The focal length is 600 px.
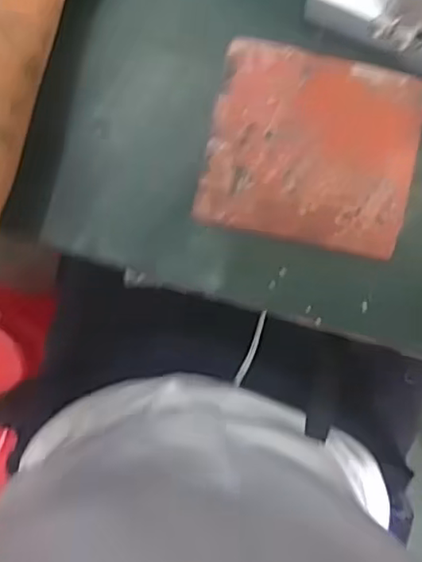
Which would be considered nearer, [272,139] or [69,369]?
[272,139]

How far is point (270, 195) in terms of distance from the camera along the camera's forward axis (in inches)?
15.99

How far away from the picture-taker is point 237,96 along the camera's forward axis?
1.296 feet

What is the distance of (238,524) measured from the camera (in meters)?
0.41

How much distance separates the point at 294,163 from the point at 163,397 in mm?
261

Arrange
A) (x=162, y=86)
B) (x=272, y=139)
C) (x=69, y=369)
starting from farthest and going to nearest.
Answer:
(x=69, y=369) → (x=162, y=86) → (x=272, y=139)

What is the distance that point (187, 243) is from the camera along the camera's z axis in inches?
18.70

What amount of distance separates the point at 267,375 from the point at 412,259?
0.637 feet

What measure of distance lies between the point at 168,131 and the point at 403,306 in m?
0.23

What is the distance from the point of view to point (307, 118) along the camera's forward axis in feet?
1.30

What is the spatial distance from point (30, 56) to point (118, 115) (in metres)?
0.08

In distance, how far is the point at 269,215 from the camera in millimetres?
409

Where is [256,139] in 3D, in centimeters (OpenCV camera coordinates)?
(3.1, -9.7, 40.0)

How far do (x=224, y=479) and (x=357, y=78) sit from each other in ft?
1.00

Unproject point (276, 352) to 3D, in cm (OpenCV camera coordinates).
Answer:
(6.5, 6.3, 58.9)

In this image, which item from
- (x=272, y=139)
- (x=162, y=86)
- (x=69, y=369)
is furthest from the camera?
(x=69, y=369)

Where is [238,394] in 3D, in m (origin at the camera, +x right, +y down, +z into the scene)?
(0.029, 0.099, 0.588)

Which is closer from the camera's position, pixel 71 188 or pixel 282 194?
pixel 282 194

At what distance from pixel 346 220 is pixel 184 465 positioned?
0.734ft

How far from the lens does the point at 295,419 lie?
570 millimetres

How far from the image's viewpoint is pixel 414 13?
1.106 feet

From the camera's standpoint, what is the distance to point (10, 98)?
0.38m
